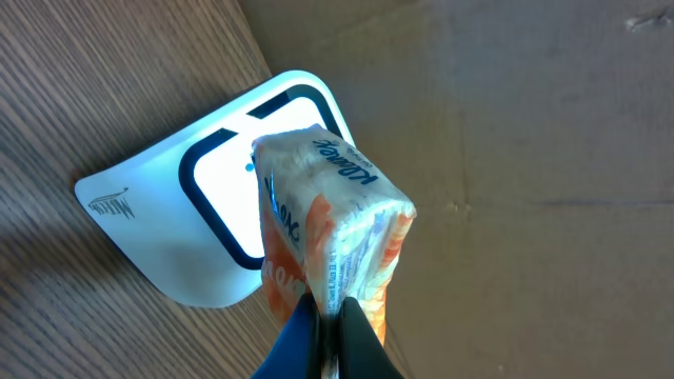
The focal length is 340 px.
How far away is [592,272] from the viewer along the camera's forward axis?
0.755 feet

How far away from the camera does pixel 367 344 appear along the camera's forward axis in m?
0.065

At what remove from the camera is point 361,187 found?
0.089 meters

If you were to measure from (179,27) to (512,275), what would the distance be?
298 mm

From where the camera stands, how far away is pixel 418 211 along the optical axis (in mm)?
285

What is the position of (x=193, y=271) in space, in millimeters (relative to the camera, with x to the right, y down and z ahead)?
(-68, 40, 166)

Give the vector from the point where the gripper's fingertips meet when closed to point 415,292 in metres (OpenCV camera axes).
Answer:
(0.082, 0.070, 0.247)

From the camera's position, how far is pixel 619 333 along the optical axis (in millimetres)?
243

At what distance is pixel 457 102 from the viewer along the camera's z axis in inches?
8.70

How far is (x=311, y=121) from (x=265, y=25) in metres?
0.133

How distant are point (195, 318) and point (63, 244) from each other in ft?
0.278

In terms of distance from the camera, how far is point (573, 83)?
7.13 inches

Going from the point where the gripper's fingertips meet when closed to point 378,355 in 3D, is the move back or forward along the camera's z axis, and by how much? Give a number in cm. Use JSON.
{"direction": "back", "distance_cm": 3.4}

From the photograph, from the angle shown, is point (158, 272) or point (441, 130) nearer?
point (158, 272)

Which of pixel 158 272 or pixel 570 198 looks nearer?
pixel 158 272

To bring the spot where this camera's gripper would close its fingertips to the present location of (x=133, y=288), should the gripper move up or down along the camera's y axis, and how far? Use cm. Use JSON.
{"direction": "down", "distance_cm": 2.1}

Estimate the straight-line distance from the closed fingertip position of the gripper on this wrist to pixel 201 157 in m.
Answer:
0.094

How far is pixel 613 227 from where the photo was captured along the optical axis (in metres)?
0.208

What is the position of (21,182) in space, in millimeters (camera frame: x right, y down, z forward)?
(-143, -2, 155)

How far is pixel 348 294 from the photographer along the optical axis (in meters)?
0.087

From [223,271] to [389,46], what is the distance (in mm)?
173

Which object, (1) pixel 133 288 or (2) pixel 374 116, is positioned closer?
(1) pixel 133 288

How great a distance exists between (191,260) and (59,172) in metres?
0.079

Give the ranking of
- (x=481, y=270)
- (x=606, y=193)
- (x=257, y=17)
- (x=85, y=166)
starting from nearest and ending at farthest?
(x=85, y=166)
(x=606, y=193)
(x=257, y=17)
(x=481, y=270)

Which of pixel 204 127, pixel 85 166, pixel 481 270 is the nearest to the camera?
pixel 204 127

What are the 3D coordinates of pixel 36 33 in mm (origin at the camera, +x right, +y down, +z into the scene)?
(-142, -74, 162)

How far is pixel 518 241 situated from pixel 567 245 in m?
0.030
